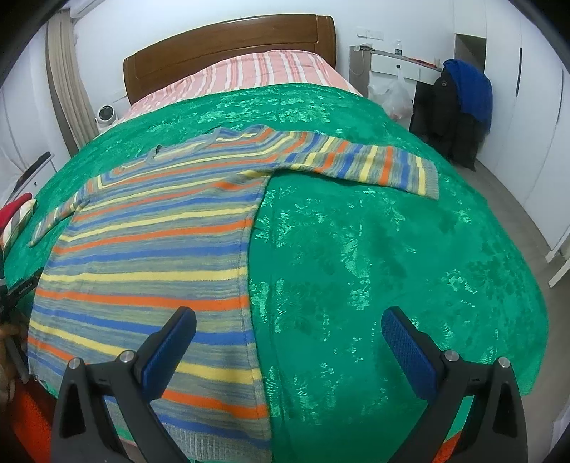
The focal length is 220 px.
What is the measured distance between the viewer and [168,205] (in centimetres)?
25.8

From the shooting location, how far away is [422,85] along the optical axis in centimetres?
119.4

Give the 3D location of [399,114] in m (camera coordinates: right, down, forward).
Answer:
(0.876, -0.925, 1.365)

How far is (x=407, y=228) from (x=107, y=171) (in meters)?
0.64

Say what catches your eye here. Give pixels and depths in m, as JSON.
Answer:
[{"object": "green bedspread", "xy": [374, 267], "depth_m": 0.187}, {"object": "striped sweater", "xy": [152, 249], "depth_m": 0.203}]

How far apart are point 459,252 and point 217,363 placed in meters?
0.25

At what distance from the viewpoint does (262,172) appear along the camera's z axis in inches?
11.60

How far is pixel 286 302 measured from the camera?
0.553 ft

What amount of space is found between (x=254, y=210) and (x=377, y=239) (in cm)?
13.3

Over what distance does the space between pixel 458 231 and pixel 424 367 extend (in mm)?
211

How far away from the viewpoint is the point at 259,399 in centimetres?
11.5

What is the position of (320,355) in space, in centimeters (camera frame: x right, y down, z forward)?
(2.6, 8.8, 13.8)

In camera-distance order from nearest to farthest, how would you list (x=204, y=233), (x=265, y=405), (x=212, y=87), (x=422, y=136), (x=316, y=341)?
(x=265, y=405), (x=316, y=341), (x=204, y=233), (x=212, y=87), (x=422, y=136)

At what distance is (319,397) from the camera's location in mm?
117

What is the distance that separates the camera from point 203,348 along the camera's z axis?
139mm

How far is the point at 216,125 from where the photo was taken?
0.50m

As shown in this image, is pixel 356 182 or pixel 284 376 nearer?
pixel 284 376

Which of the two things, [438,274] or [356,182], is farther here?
[356,182]
